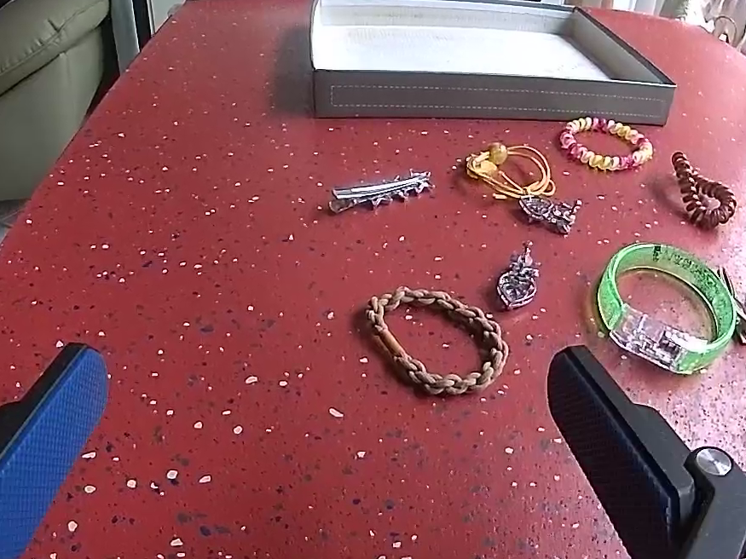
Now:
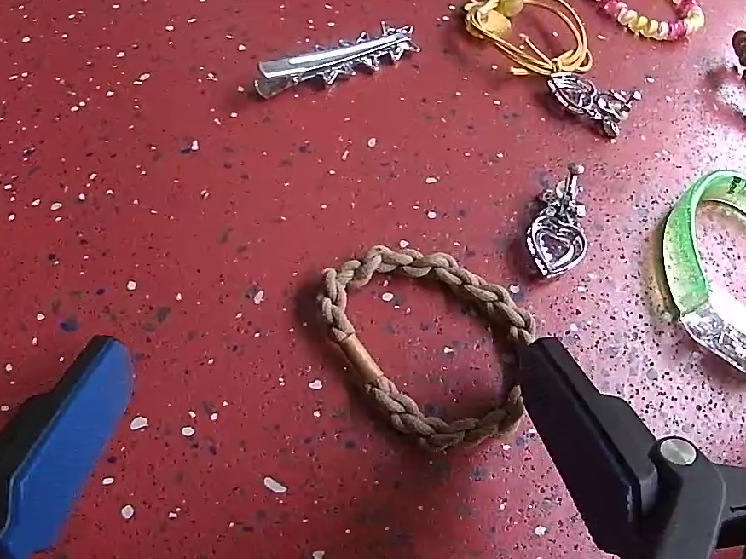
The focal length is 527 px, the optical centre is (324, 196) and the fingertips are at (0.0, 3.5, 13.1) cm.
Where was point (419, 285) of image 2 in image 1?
[428, 311]
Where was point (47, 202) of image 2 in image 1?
[191, 264]
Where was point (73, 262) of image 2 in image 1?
[211, 296]
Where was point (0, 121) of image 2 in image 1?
[151, 217]
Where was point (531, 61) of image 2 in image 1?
[509, 190]
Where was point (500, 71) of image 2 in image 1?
[488, 197]
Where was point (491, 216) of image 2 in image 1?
[476, 278]
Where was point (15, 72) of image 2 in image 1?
[159, 188]
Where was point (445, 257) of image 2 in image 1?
[443, 294]
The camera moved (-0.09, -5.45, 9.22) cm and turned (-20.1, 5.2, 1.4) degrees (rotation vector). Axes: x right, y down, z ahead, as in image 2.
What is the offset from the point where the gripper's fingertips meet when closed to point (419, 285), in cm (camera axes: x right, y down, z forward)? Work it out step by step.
In image 1: (428, 311)
Lens distortion: small
Without the rotation = (428, 311) rotated by (20.1, -5.2, -1.4) degrees = (378, 122)
Shift in y = 122 - 285 = -163 px
Pixels from centre = 122 - 196 = -74 px
Depth = (focal length · move down - pixels from centre · move ahead) / shift = (527 · (-5.45) - (-74) · 9.22) / (-163) = (-2872.15 - (-682.28)) / (-163) = -2189.87 / (-163) = 13.4 cm
Right of the camera = (x - centre x) · depth / focal length = (419 - 324) · 13.4 / 527 = 2.4 cm
Down from the camera = (y - centre y) · depth / focal length = (285 - 196) · 13.4 / 527 = 2.3 cm
From the fingertips = (right, down, depth) - fingertips = (2.4, 2.3, 13.4) - (0.0, 3.5, 13.1) = (2.4, -1.2, 0.3) cm
Would the fingertips close on that exact spot? maybe
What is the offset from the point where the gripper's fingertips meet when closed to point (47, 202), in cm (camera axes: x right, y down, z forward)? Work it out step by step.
In image 1: (191, 264)
Lens distortion: large, but it mostly cancels out here
Without the rotation = (191, 264) rotated by (20.1, -5.2, -1.4) degrees = (135, 80)
Shift in y = 80 - 202 = -122 px
Pixels from centre = 80 - 196 = -116 px
Depth = (focal length · move down - pixels from centre · move ahead) / shift = (527 · (-5.45) - (-116) · 9.22) / (-122) = (-2872.15 - (-1069.52)) / (-122) = -1802.63 / (-122) = 14.8 cm
Right of the camera ≈ -8.6 cm
Down from the camera ≈ 0.2 cm
From the fingertips = (right, down, depth) - fingertips = (-8.6, 0.2, 14.8) - (0.0, 3.5, 13.1) = (-8.6, -3.3, 1.7) cm
Would the fingertips close on that exact spot? no
